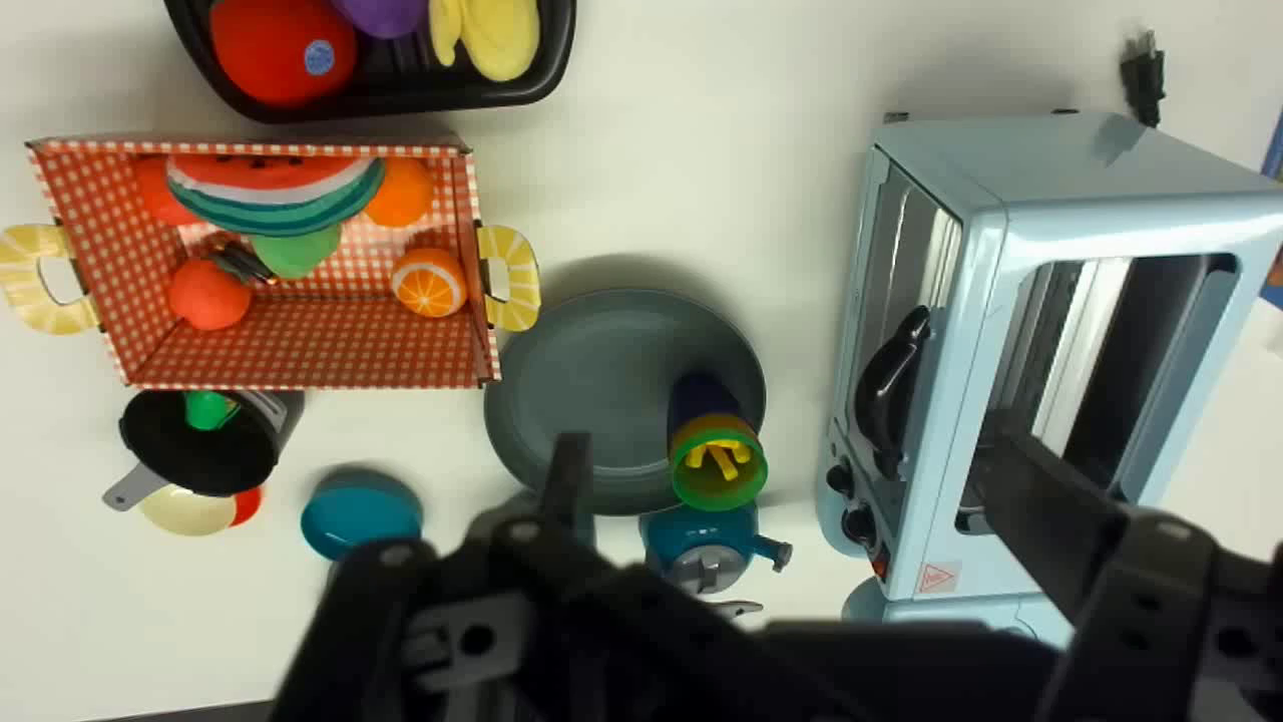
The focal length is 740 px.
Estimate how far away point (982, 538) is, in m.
0.511
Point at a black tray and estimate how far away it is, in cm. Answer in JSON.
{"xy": [421, 98], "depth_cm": 50.8}
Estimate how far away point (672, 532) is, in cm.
69.6
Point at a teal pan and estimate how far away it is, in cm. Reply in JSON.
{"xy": [360, 513], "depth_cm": 73.5}
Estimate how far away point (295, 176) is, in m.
0.473
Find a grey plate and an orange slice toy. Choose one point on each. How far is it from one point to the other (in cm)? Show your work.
Grey plate: at (591, 381), depth ≈ 66.3 cm
Orange slice toy: at (428, 284), depth ≈ 55.8 cm
Offset in the image plane ≈ 13.9 cm
Depth offset = 66.3 − 55.8 = 10.5 cm
Straight-line distance = √(offset in the image plane² + depth offset²) = √(13.9² + 10.5²) = 17.4 cm
